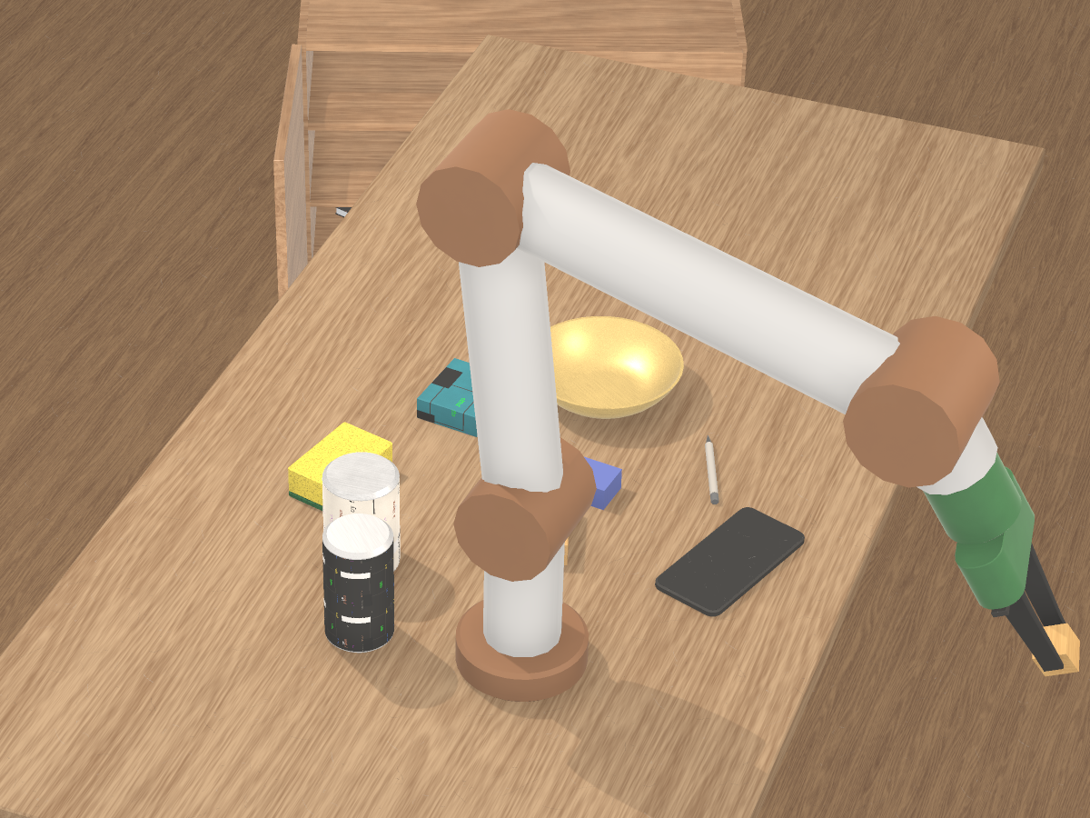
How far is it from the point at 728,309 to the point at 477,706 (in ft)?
1.816

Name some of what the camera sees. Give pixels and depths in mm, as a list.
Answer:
- phone (729, 562): 2889 mm
- bowl (612, 366): 3153 mm

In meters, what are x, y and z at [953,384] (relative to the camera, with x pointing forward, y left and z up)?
(2.276, -0.316, 0.019)

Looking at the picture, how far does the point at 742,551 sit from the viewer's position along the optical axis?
2.903 m

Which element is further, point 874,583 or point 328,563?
point 874,583

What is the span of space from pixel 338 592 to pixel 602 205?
0.522 meters

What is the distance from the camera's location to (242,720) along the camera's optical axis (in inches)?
106.35

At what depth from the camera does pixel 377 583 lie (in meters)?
2.732

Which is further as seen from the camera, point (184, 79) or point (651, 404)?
point (184, 79)

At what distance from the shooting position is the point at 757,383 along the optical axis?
10.314ft

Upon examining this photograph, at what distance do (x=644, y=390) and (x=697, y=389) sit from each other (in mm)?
58

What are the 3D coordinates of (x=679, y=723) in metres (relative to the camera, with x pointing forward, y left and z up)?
(2.713, -0.124, -0.289)

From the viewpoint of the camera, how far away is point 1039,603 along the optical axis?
2.490 m

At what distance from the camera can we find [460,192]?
7.983 ft

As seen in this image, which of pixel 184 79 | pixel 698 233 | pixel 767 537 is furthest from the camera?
pixel 184 79

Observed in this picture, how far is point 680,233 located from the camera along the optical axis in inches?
94.74

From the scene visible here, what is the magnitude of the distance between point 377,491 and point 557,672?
0.251 m

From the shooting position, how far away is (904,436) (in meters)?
2.283
